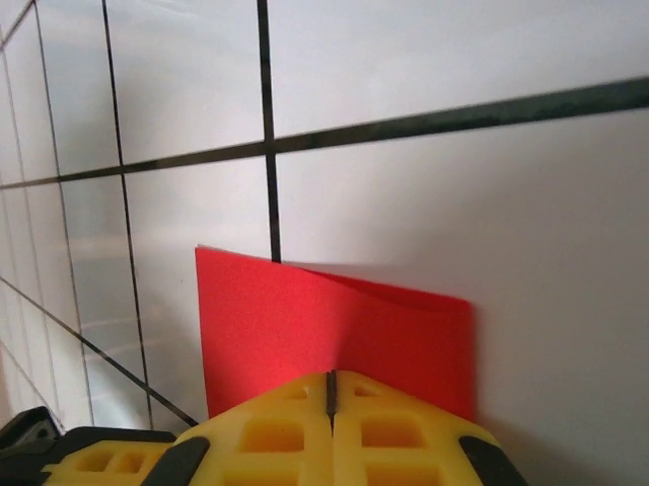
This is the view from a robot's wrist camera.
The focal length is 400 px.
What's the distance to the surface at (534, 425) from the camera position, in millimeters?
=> Around 66 mm.
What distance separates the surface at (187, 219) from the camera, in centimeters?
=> Around 13.7 cm.
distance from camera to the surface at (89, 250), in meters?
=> Around 0.215 m.
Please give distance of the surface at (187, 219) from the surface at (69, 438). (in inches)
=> Around 3.6 in.
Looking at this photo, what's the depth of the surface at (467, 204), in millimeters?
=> Around 69 mm.
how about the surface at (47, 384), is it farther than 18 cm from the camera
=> Yes.
